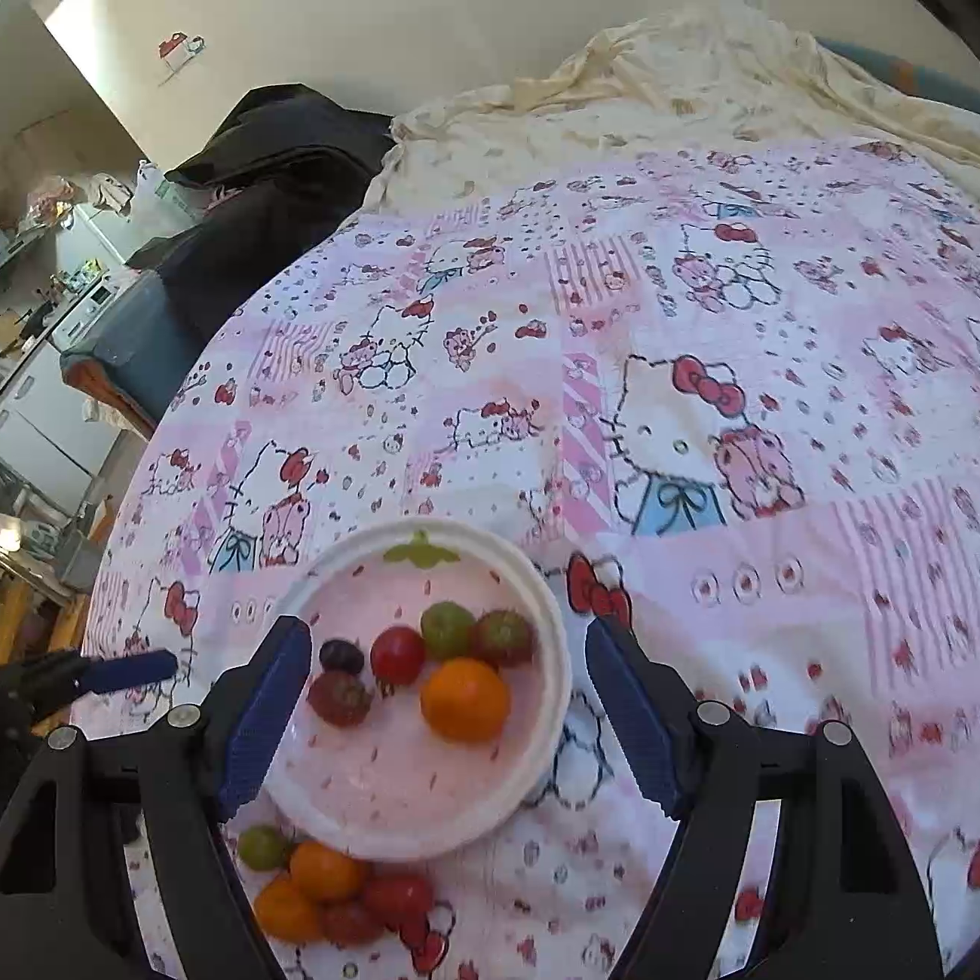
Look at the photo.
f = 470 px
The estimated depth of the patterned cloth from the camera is 232 millimeters.
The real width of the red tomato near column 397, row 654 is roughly 29 millimeters.
